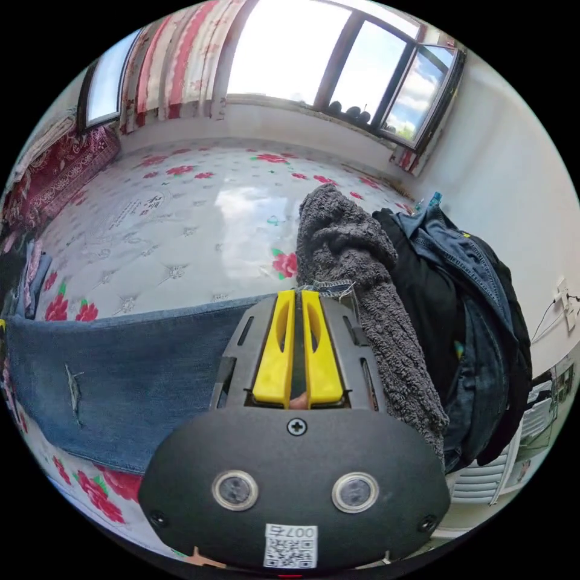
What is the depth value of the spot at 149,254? 0.347 meters
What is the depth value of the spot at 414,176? 1.232 meters
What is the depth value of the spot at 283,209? 0.574 meters
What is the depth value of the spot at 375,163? 1.286 meters
